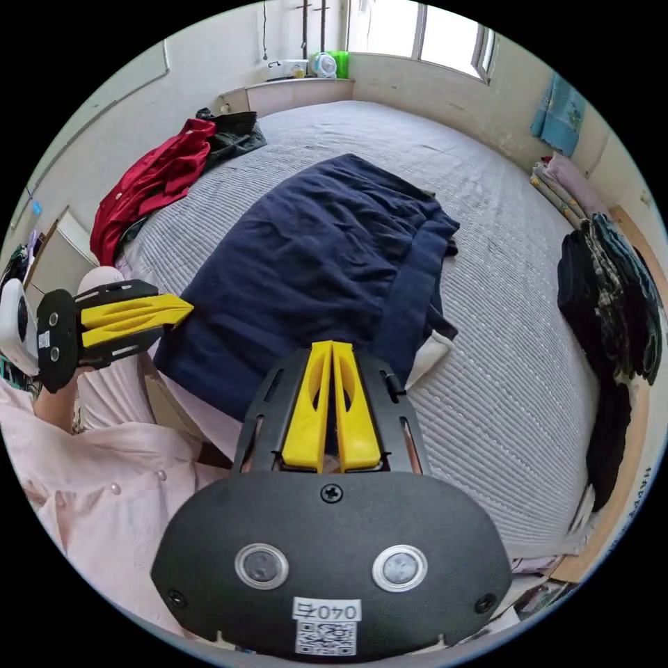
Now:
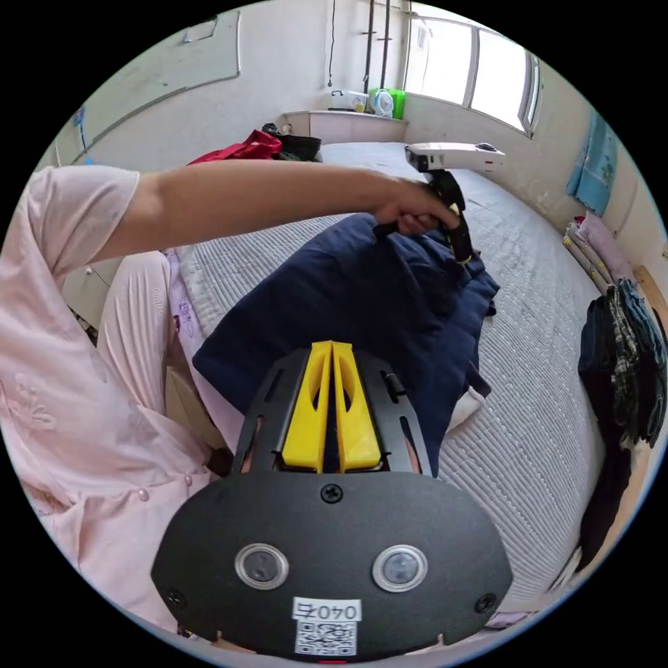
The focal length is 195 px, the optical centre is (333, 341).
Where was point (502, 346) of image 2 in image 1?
[468, 285]
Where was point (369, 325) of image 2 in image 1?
[313, 284]
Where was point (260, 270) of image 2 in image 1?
[204, 256]
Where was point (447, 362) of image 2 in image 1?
[404, 308]
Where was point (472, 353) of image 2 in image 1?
[432, 294]
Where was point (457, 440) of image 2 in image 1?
[428, 388]
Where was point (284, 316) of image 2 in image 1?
[227, 295]
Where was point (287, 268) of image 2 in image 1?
[226, 246]
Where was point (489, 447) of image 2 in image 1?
[467, 390]
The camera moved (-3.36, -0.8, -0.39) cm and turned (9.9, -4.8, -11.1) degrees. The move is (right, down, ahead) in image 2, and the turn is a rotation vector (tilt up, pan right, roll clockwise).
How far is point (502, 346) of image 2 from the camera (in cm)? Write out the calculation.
Match in image 1: (468, 285)
Lens distortion: too large to triangulate
Estimated depth ≈ 23.7 cm
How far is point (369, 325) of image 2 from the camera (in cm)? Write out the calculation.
Match in image 1: (313, 284)
Lens distortion: small
Without the rotation = (313, 284) rotated by (-9.9, 4.8, 11.1) degrees = (337, 318)
Disparity in x = 337 - 369 = -32 px
Pixels from centre = 337 - 333 = 4 px
Depth = (focal length * move right - pixels from centre * move ahead) / disparity = (195 * (-3.36) - 4 * (-0.39)) / (-32) = (-655.2 - (-1.56)) / (-32) = -653.64 / (-32) = 20.4 cm
